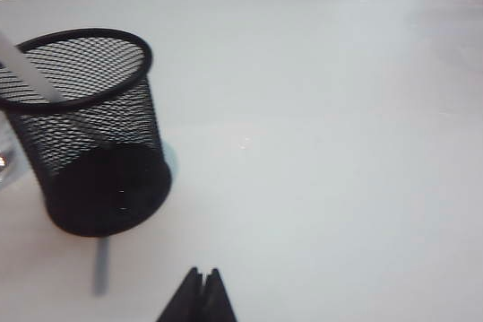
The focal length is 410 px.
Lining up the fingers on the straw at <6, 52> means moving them eight centimetres to the left and three centimetres up.
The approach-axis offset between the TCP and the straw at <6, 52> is eight centimetres.
